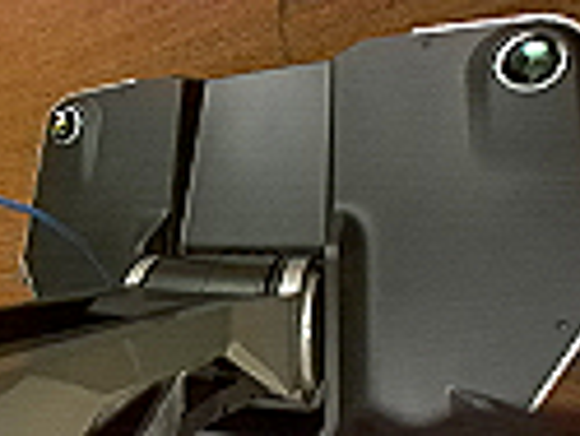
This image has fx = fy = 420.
Operator: For the log: distance between the surface at (90, 206) and the surface at (44, 368)? Tell me briefly.
Robot: Around 41.3 cm, point to point.
Operator: Which of the two, the surface at (90, 206) or the surface at (160, 364), is further from the camera? Tell me briefly.
Robot: The surface at (90, 206), it's more distant.
Operator: Find the real distance, not the image one, between the surface at (545, 201) and the surface at (308, 48). Tell me briefly.
Robot: The distance is about 48.7 cm.
Operator: Please determine whether the surface at (44, 368) is closer to the camera than the surface at (419, 164).
Robot: Yes
Operator: How far is the surface at (308, 48) beyond the surface at (545, 201) as seen from the camera? Tell me briefly.
Robot: The surface at (308, 48) is farther by 35.2 cm.
Operator: Less than 20 cm from the camera: is that where the surface at (206, 396) is?
Robot: No
